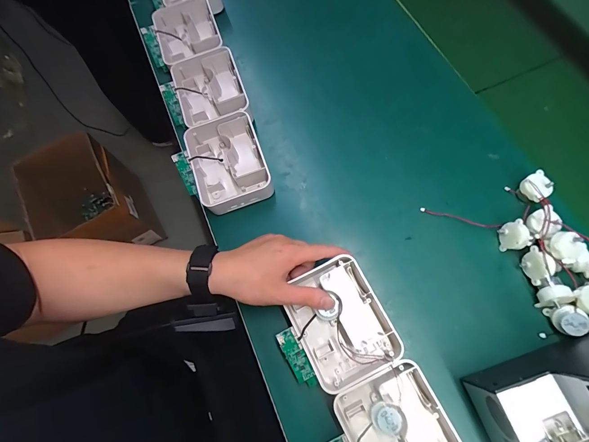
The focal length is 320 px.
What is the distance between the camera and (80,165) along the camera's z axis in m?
1.110

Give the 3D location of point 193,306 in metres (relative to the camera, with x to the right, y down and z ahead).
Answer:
(-0.110, 0.093, 0.345)

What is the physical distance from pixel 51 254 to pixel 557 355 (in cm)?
55.0

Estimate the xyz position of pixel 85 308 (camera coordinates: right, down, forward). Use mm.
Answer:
(-236, 99, 357)

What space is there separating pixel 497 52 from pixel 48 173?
58.41 inches

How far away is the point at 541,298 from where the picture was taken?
360 millimetres

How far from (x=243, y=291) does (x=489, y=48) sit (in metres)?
0.951

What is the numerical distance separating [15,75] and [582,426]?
2135 millimetres

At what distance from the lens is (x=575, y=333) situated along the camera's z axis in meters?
0.338

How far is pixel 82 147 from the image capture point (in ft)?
3.438

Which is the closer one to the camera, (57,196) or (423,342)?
(423,342)

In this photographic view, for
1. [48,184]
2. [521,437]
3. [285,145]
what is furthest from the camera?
[48,184]

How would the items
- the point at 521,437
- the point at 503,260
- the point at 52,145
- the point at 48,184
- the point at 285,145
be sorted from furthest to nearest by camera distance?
the point at 48,184, the point at 52,145, the point at 285,145, the point at 503,260, the point at 521,437

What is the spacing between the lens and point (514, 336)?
36.8 centimetres

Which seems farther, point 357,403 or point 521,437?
point 357,403

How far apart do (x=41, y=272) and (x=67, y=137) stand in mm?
885

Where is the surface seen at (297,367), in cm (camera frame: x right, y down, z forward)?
(0.4, 16.4, 35.4)

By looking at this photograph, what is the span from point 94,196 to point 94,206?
0.042 metres

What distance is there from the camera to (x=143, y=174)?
4.160 ft

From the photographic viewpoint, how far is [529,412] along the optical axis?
0.276 metres

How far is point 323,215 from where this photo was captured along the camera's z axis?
0.441m

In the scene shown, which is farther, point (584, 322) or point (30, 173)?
point (30, 173)

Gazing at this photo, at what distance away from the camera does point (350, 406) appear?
355 mm
